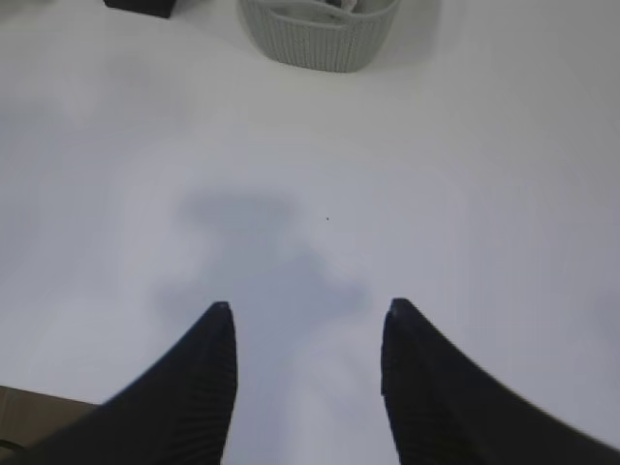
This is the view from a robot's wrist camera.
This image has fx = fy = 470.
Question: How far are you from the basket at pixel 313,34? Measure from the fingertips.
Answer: The fingertips are 35.6 centimetres from the basket at pixel 313,34.

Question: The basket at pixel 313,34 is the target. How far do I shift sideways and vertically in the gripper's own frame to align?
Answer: To center the basket at pixel 313,34 on the tool axis, the gripper moves 1.3 centimetres right and 4.3 centimetres up.

